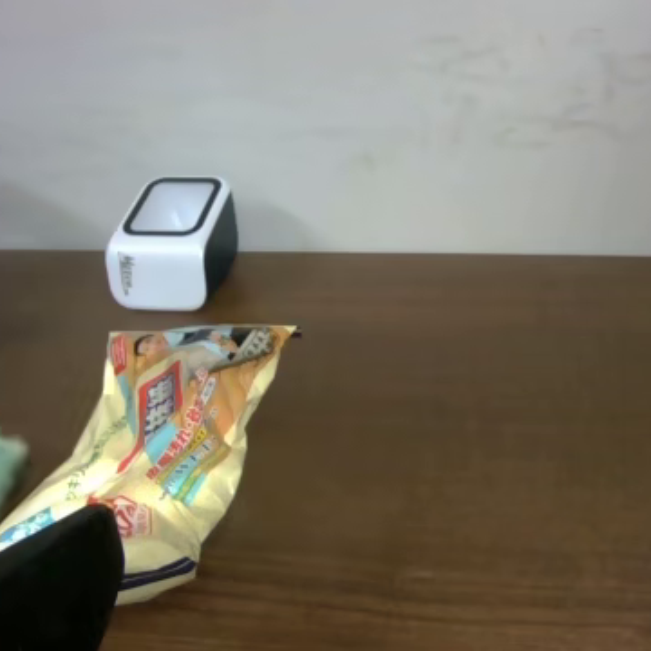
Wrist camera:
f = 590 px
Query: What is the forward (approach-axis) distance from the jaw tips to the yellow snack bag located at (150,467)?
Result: 17.7 centimeters.
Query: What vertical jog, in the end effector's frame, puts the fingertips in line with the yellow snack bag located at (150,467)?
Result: 12.6 centimeters down.
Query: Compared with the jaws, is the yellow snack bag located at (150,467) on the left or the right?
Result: Left.
